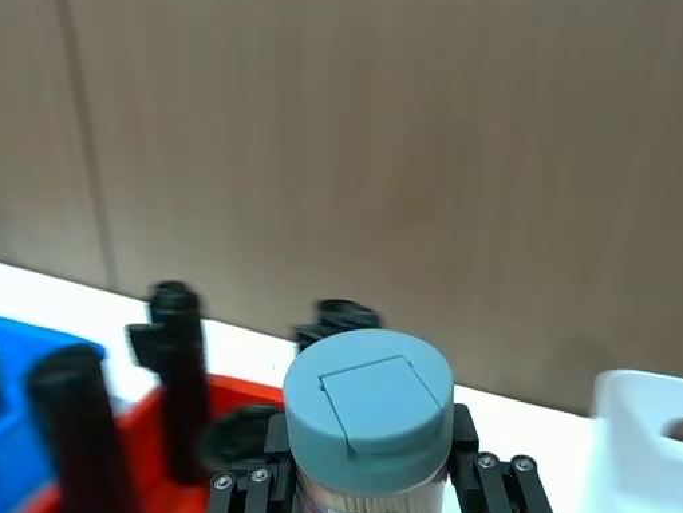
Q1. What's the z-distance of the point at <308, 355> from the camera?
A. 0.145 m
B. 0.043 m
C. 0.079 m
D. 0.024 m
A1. A.

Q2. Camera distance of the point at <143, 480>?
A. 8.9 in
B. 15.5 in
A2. B.

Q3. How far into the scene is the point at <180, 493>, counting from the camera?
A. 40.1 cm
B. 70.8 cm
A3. A.

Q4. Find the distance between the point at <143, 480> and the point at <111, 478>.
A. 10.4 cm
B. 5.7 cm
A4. A.

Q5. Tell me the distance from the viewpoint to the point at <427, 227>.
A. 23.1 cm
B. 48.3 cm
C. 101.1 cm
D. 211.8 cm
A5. B.

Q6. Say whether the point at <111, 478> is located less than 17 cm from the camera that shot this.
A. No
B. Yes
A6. A.

